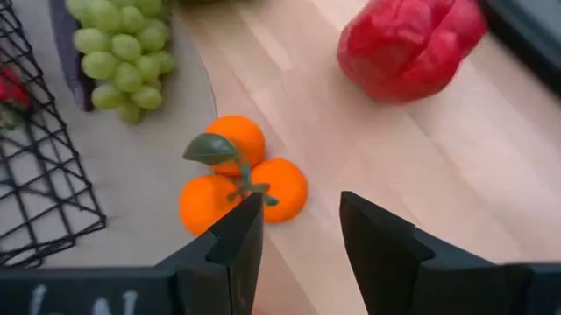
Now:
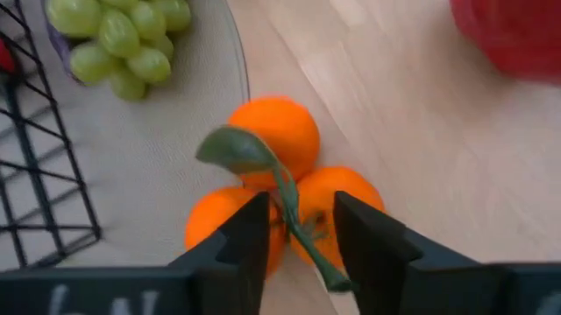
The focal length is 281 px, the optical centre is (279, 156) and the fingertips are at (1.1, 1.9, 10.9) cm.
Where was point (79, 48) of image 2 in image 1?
[100, 87]
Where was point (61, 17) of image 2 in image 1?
[92, 68]
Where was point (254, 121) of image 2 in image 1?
[222, 129]
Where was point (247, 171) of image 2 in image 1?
[218, 163]
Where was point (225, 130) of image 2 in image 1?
[204, 135]
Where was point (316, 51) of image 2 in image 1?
[262, 87]
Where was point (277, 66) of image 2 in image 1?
[235, 96]
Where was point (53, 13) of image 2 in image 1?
[87, 65]
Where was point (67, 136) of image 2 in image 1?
[76, 151]
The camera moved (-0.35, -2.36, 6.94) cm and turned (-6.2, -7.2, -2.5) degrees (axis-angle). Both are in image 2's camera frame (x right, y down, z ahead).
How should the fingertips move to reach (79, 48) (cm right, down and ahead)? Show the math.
Same point in image 1: (100, 87)
Lens distortion: small
Without the rotation = (100, 87) rotated by (6.2, 7.2, 2.5) degrees = (145, 53)
Parallax in x = 145 − 79 = 66 px
Pixels from centre = 145 − 279 = -134 px
Depth = (focal length × move right − pixels from centre × move ahead) / parallax = (281 × (-0.35) − (-134) × 6.94) / 66 = (-98.35 − (-929.96)) / 66 = 831.61 / 66 = 12.6 cm
Right of the camera = (x − centre x) × depth / focal length = (79 − 279) × 12.6 / 281 = -9.0 cm
Down from the camera = (y − centre y) × depth / focal length = (48 − 156) × 12.6 / 281 = -4.8 cm
Offset = (right, down, depth) − fingertips = (-9.0, -4.8, 12.6) − (1.1, 1.9, 10.9) = (-10.1, -6.7, 1.7) cm
Would closing now pinch that exact spot? no
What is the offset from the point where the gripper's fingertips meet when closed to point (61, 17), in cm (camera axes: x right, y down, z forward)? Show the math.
Same point in image 1: (92, 68)
Lens distortion: small
Without the rotation = (92, 68) rotated by (6.2, 7.2, 2.5) degrees = (137, 34)
Parallax in x = 137 − 61 = 76 px
Pixels from centre = 137 − 279 = -142 px
Depth = (focal length × move right − pixels from centre × move ahead) / parallax = (281 × (-0.35) − (-142) × 6.94) / 76 = (-98.35 − (-985.48)) / 76 = 887.13 / 76 = 11.7 cm
Right of the camera ≈ -9.2 cm
Down from the camera ≈ -5.9 cm
Offset = (right, down, depth) − fingertips = (-9.2, -5.9, 11.7) − (1.1, 1.9, 10.9) = (-10.3, -7.8, 0.8) cm
Would closing now pinch that exact spot? no
